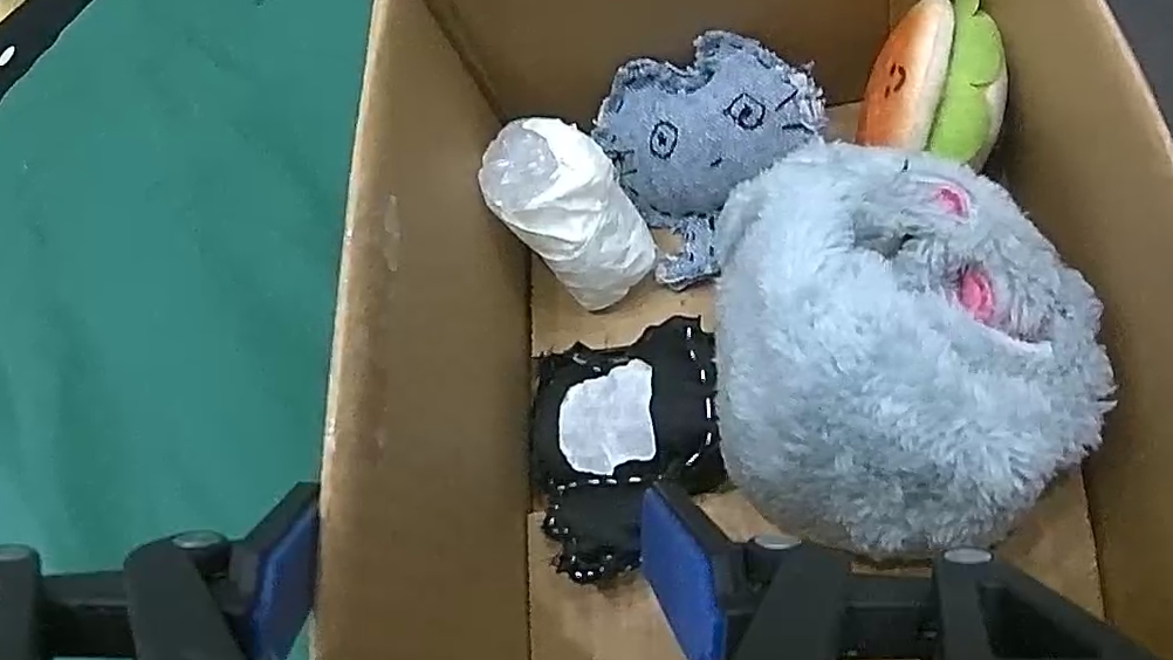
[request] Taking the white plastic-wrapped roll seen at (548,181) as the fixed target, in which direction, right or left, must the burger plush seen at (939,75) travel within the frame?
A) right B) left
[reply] B
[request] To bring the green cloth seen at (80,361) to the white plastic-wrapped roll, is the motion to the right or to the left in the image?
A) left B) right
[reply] B
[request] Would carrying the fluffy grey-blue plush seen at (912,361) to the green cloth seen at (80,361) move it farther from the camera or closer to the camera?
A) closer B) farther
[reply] B
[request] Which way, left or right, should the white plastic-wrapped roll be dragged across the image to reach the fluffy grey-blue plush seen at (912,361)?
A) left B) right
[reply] B
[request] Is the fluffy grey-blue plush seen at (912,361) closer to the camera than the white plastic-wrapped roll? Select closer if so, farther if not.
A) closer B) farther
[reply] A
